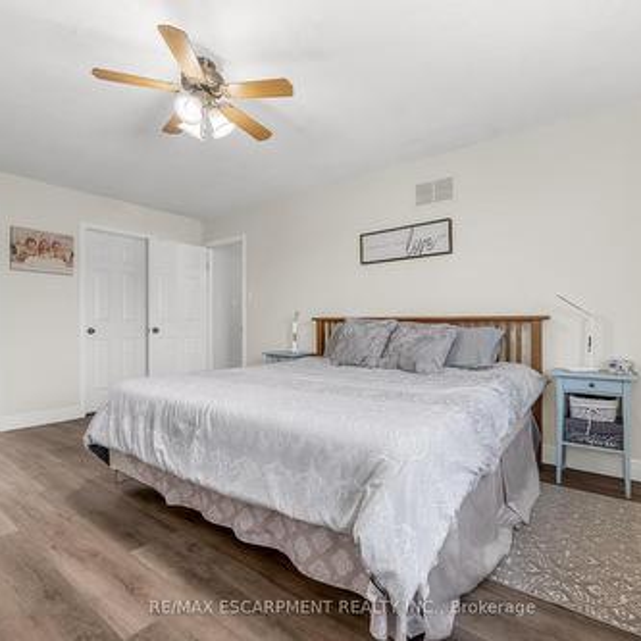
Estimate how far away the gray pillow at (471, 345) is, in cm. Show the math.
Edges: (450, 348), (500, 348)
True size ~ 35.6 cm
Size in pixels = 500 - 450 = 50 px
Focal length ~ 410 px
Depth = focal length * true size / size in pixels = 410 * 35.6 / 50 = 291.9 cm
